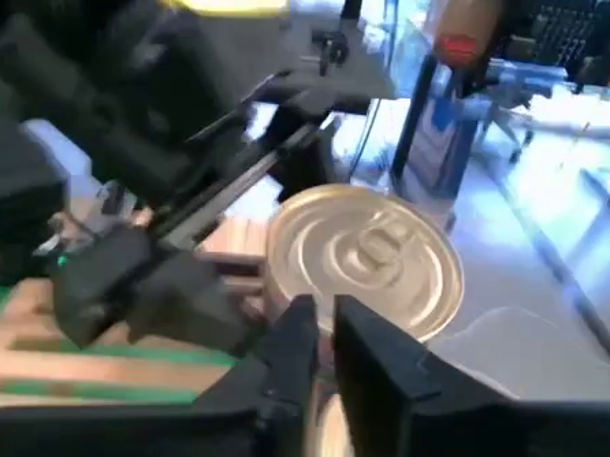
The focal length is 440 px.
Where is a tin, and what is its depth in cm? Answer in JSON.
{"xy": [364, 263], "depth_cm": 16.7}
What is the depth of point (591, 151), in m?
3.005
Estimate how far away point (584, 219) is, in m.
2.496
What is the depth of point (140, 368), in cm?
23.7
